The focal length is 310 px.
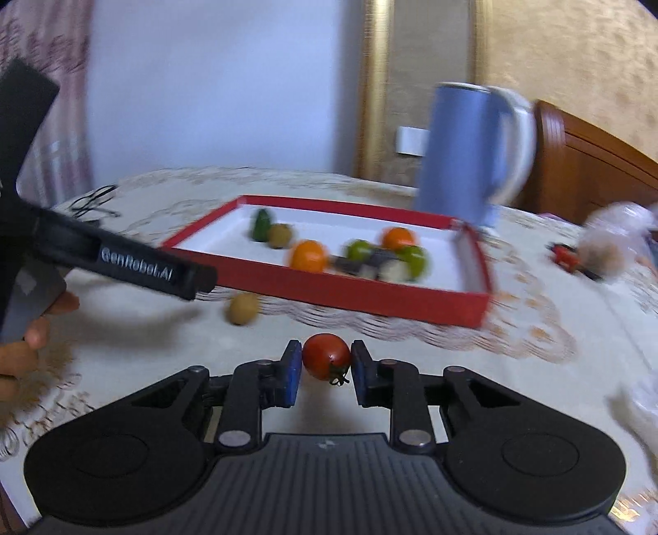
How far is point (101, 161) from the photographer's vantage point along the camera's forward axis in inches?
41.87

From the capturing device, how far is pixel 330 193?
0.581 metres

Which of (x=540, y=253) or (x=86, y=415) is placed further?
(x=540, y=253)

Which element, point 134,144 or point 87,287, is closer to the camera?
point 87,287

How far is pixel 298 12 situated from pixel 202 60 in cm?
39.2

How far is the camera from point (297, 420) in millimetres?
158

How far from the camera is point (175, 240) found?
0.298 meters

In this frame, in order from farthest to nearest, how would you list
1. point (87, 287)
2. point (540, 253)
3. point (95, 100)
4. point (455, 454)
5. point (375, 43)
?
point (95, 100) > point (375, 43) > point (540, 253) > point (87, 287) > point (455, 454)

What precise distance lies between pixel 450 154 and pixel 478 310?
0.267m

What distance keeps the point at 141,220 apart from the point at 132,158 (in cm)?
91.8

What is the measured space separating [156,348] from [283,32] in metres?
1.089

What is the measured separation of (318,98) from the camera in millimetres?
929

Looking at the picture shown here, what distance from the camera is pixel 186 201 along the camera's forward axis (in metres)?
0.519

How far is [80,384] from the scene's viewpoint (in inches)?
6.01

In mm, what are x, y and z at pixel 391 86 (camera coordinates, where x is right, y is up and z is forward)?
(205, 584, 812)

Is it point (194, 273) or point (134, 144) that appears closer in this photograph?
point (194, 273)

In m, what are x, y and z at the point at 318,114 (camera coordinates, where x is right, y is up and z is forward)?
(-0.027, 0.551, 0.955)

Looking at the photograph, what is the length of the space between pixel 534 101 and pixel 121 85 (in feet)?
5.356

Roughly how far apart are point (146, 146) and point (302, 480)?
4.441 feet

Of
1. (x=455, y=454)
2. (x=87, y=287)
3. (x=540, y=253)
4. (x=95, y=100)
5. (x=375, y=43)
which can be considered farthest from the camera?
(x=95, y=100)

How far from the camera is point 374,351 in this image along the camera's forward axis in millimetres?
214

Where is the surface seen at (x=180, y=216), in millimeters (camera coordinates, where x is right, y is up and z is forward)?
(-231, 93, 446)

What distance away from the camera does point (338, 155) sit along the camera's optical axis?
3.331 ft
